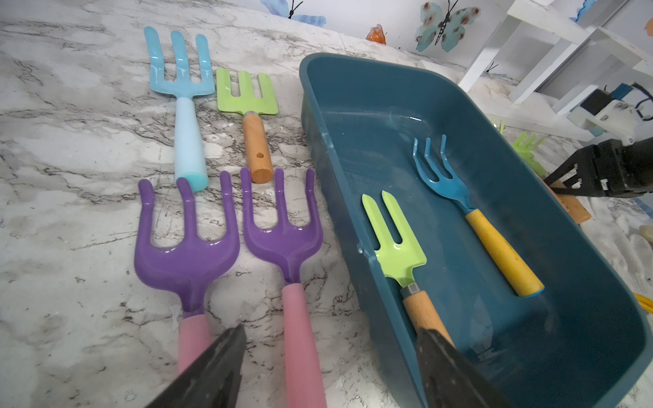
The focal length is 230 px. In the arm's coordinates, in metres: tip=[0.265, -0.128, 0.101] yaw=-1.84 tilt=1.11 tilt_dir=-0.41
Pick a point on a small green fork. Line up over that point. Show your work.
Small green fork: pixel (247, 96)
Spot straight below the gripper: (298, 354)
Gap right in the picture ≈ -0.085 m
Gap up in the picture ≈ 0.261 m
Picture right, in the arm's axes = (cos(yaw), sin(yaw)) = (cos(-1.84), sin(-1.84)) = (-0.266, -0.964)
Picture up, in the arm's axes = (-sin(yaw), cos(yaw)) = (0.964, -0.266)
Move = gap right × picture right + gap up × picture up = -0.085 × (-0.266, -0.964) + 0.261 × (0.964, -0.266) = (0.274, 0.013) m
New position = tip + move = (0.265, -0.128) + (0.274, 0.013) = (0.539, -0.115) m
Length of the move = √(0.274² + 0.013²) = 0.274 m
Lined up before the move (within 0.02 m)? 0.274 ≥ 0.02, so no
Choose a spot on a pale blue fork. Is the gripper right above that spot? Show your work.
Pale blue fork: pixel (181, 70)
Spot straight below the gripper: (298, 354)
Gap right in the picture ≈ -0.164 m
Gap up in the picture ≈ 0.272 m
Picture right, in the arm's axes = (cos(yaw), sin(yaw)) = (cos(-1.84), sin(-1.84)) = (-0.266, -0.964)
Picture up, in the arm's axes = (-sin(yaw), cos(yaw)) = (0.964, -0.266)
Move = gap right × picture right + gap up × picture up = -0.164 × (-0.266, -0.964) + 0.272 × (0.964, -0.266) = (0.306, 0.086) m
New position = tip + move = (0.265, -0.128) + (0.306, 0.086) = (0.571, -0.042) m
Length of the move = √(0.306² + 0.086²) = 0.318 m
Lined up (within 0.02 m)? 0.318 ≥ 0.02, so no
